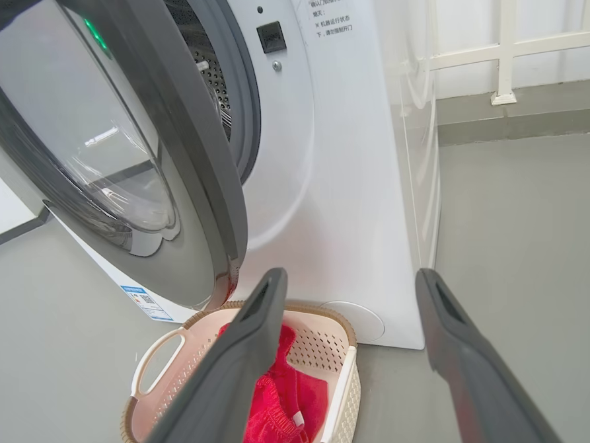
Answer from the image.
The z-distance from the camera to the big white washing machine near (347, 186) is 35.1cm.
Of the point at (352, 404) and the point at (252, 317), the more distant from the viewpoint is the point at (352, 404).
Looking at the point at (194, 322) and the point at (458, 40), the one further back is the point at (458, 40).
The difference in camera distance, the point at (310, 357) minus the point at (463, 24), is -54.5cm.
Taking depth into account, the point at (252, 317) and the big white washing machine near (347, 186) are 28.0cm apart.
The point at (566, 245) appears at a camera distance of 58.6cm.
